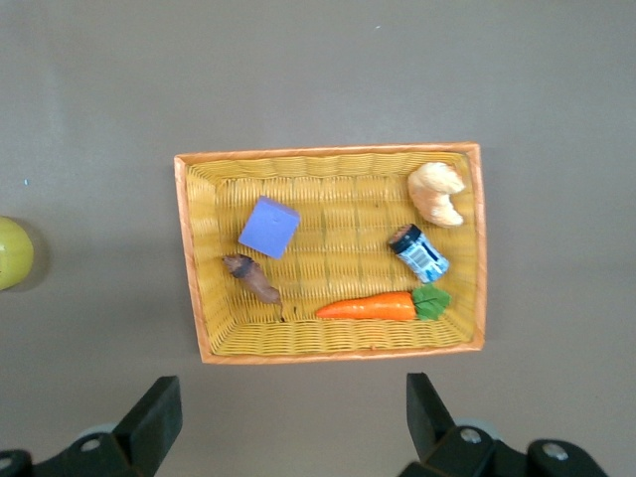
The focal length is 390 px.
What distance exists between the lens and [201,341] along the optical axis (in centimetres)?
51.2

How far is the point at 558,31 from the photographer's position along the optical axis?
1.748ft

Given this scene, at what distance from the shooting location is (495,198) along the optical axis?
0.564m

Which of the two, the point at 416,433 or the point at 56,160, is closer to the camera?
the point at 416,433

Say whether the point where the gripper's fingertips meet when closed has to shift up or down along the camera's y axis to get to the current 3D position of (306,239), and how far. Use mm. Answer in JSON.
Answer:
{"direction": "up", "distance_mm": 60}

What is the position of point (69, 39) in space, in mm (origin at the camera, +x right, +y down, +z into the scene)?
(-343, -275, 521)

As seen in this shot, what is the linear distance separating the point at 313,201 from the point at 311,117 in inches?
4.62

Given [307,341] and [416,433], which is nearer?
[416,433]

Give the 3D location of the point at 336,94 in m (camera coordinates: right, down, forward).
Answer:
(0.023, -0.204, 0.539)

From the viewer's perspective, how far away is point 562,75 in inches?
21.30

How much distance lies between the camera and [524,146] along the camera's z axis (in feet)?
1.819

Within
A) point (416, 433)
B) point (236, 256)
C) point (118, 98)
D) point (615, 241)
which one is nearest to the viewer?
point (416, 433)

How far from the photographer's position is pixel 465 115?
21.51 inches

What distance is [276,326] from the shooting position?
22.37 inches

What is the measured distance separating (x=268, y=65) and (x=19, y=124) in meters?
0.360

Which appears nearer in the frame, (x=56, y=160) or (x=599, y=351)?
(x=56, y=160)

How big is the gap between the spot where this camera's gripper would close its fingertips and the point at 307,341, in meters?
0.387

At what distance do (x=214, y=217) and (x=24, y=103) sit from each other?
307 mm

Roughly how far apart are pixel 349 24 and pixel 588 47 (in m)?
0.339

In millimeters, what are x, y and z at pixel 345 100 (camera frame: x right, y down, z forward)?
(35, -196, 540)

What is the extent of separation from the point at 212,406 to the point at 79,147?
1.419ft

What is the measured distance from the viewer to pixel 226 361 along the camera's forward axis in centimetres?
51.7

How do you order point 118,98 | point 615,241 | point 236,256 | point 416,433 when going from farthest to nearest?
point 615,241, point 118,98, point 236,256, point 416,433

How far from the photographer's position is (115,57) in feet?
1.722

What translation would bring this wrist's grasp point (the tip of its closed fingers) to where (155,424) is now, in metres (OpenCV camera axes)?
(-0.044, 0.001, -0.038)

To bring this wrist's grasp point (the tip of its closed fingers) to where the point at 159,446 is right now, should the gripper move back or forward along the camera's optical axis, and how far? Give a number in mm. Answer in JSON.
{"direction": "back", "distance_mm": 35}

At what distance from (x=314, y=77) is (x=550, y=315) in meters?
0.504
